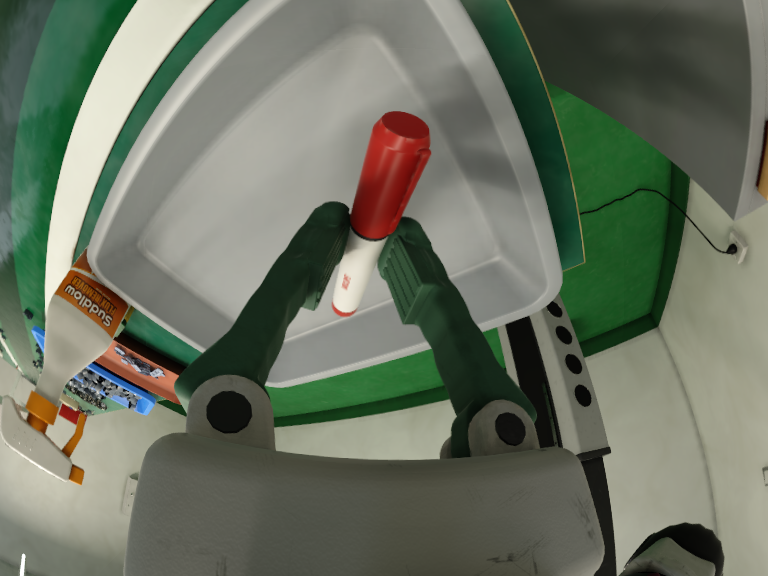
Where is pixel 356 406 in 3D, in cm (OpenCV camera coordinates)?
(-24.0, 103.6, 253.1)

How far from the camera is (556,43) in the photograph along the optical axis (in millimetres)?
277

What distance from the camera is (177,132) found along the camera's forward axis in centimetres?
12.2

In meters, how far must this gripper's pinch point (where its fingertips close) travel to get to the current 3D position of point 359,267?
0.01

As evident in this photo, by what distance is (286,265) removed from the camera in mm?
91

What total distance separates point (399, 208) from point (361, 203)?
1.4 cm

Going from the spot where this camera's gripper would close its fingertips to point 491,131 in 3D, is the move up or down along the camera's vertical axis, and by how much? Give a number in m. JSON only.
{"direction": "up", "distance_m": 0.050}

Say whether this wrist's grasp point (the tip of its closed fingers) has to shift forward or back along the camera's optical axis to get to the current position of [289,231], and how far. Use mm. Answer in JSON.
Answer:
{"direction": "forward", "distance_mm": 78}

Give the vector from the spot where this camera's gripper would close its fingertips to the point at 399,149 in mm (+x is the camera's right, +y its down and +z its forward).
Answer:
(13, -16, -55)

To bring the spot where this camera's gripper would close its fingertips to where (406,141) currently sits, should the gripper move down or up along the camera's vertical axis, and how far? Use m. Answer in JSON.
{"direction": "up", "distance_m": 0.018}

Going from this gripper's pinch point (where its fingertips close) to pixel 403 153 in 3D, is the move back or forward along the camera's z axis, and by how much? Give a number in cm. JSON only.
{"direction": "back", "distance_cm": 5.5}

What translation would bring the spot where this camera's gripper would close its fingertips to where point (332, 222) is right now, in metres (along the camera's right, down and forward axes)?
(-0.011, -0.003, -0.021)

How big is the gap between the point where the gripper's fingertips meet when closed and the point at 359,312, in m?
0.15

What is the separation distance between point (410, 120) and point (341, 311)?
128 millimetres

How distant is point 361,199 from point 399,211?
0.01m

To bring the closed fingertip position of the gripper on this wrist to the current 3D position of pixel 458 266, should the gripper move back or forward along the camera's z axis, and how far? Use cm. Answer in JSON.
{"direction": "forward", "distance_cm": 10.2}

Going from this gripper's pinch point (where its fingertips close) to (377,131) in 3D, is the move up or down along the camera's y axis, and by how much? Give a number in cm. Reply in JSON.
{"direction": "up", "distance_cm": 2.2}

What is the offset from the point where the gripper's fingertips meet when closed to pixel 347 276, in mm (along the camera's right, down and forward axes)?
(-9, 17, 14)

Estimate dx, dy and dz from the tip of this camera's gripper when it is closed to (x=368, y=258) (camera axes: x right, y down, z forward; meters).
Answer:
(0.002, 0.009, -0.003)

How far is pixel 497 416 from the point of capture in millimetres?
68
